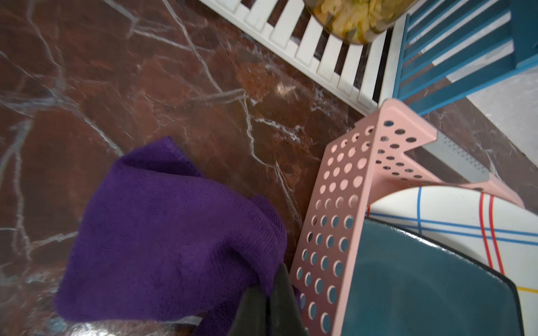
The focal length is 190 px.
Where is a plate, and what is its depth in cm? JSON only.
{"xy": [468, 219], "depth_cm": 19.5}
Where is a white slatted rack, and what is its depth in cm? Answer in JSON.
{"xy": [251, 19], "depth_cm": 20.1}
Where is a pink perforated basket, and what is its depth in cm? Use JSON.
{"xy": [367, 168], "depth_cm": 13.4}
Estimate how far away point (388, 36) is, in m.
0.28
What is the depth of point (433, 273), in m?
0.17
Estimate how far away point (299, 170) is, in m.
0.20
